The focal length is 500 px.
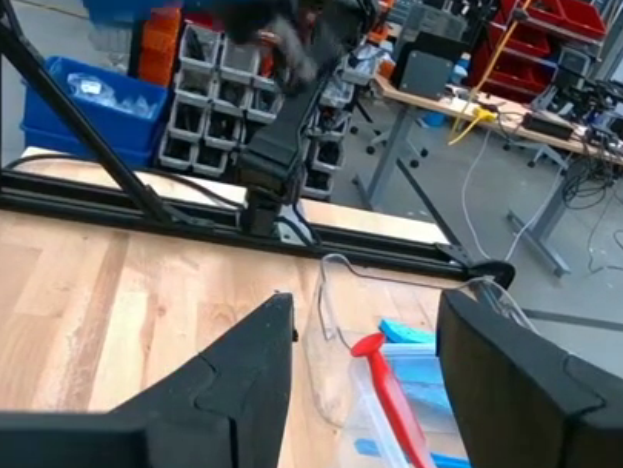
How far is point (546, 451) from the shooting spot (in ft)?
0.21

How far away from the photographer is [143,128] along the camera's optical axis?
2.08m

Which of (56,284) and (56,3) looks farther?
(56,3)

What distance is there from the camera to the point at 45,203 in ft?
2.11

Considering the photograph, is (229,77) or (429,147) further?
(429,147)

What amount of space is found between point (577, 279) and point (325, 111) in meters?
1.87

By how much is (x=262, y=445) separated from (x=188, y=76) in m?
2.26

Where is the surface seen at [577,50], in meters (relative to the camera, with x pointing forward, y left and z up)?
(4.520, -2.452, 1.696)

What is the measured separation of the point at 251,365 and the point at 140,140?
7.190 feet

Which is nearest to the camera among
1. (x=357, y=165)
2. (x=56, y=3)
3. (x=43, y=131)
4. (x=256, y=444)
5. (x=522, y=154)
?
(x=256, y=444)

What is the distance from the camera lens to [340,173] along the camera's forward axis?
10.557ft

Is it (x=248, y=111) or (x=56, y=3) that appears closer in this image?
(x=248, y=111)

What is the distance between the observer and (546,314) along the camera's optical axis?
2508 millimetres

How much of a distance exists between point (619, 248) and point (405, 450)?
12.778 ft

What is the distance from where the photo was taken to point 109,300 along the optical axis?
55.8 centimetres

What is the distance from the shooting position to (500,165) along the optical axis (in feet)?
14.60

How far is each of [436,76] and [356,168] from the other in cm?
113.0

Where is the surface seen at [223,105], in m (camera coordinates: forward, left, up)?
(2.174, 0.385, 0.564)

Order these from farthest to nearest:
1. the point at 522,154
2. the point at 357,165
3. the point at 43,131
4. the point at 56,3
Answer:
the point at 522,154
the point at 56,3
the point at 357,165
the point at 43,131

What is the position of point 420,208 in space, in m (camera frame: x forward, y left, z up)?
(3.126, -0.685, 0.161)

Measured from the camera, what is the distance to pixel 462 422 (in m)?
0.09

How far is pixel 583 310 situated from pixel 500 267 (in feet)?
7.24

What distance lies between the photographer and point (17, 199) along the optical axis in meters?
0.63
